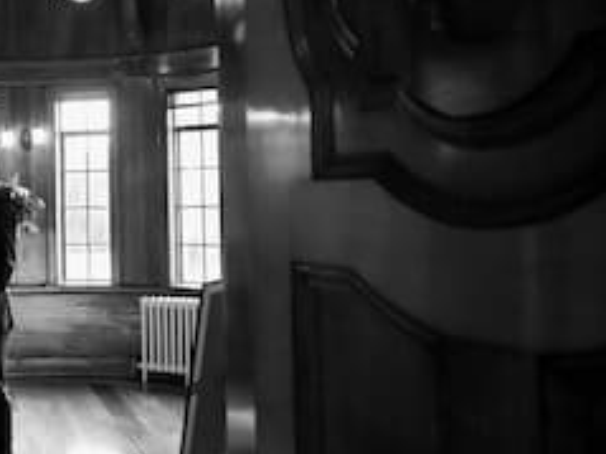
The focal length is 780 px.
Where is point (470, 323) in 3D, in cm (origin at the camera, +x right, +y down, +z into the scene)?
(16, 9, 85)

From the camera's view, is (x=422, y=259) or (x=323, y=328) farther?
(x=323, y=328)

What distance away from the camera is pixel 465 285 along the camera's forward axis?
0.85m

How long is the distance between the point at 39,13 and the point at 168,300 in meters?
2.71

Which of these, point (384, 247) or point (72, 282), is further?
point (72, 282)

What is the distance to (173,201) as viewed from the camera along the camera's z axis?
6.47 metres

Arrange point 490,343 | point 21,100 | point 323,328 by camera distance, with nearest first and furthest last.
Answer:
point 490,343, point 323,328, point 21,100

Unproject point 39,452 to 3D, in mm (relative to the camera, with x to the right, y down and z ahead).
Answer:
(-1511, 1296, 4396)

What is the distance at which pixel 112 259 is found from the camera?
6.54 m

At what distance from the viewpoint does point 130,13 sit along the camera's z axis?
6234 millimetres

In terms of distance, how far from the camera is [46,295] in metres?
6.37

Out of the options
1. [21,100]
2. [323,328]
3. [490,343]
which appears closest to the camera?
[490,343]

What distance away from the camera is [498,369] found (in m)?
0.82

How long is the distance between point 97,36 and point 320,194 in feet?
19.2

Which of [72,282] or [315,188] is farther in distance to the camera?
[72,282]

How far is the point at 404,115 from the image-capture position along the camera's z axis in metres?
0.90

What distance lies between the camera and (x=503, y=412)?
814 millimetres

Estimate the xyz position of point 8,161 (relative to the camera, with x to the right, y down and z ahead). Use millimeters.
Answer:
(-2519, -555, 6352)

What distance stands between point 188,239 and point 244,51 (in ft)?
17.7

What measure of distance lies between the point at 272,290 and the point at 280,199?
135mm

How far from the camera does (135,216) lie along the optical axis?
644 cm

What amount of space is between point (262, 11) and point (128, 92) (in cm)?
549

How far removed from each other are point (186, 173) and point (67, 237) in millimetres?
1188
